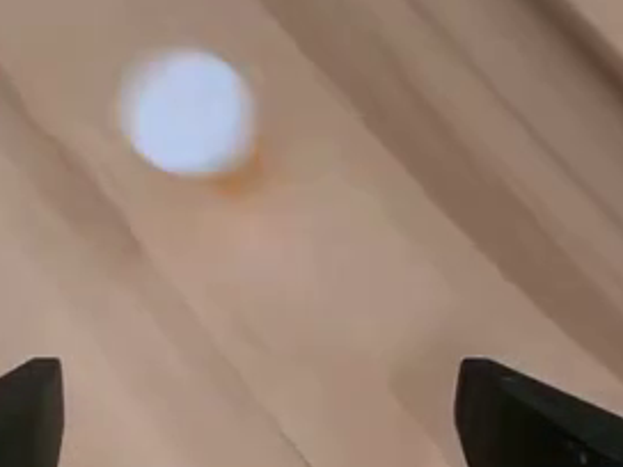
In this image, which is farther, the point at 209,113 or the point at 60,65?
the point at 60,65

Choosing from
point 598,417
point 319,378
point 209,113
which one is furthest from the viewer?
point 319,378

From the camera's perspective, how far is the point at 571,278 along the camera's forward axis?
0.33 m

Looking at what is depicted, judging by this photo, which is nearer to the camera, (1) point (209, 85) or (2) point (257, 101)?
(1) point (209, 85)

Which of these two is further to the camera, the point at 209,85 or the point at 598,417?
the point at 209,85

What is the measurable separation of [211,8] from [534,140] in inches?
6.01

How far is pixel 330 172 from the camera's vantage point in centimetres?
33.2

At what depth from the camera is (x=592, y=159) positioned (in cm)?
33.1

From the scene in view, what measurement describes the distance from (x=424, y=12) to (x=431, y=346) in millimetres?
145

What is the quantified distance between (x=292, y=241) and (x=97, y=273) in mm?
90

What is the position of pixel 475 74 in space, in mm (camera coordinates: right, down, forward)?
(68, -68, 335)

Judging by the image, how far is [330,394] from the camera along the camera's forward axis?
1.064 ft

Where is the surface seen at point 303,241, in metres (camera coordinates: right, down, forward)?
(-0.005, 0.004, 0.330)

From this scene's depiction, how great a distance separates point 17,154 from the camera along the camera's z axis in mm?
336

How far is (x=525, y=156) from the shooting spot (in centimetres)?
33.1

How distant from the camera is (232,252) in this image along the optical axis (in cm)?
33.0

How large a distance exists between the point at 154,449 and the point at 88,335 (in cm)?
6.0

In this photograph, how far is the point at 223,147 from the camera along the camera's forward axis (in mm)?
264

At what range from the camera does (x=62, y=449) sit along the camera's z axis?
0.32 meters

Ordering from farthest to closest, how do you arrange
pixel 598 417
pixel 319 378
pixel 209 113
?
pixel 319 378, pixel 209 113, pixel 598 417

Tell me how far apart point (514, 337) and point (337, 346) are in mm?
73

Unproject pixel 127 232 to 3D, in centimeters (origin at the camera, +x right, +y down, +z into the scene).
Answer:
(-8.5, 0.0, 33.2)

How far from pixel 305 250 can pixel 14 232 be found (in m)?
0.14
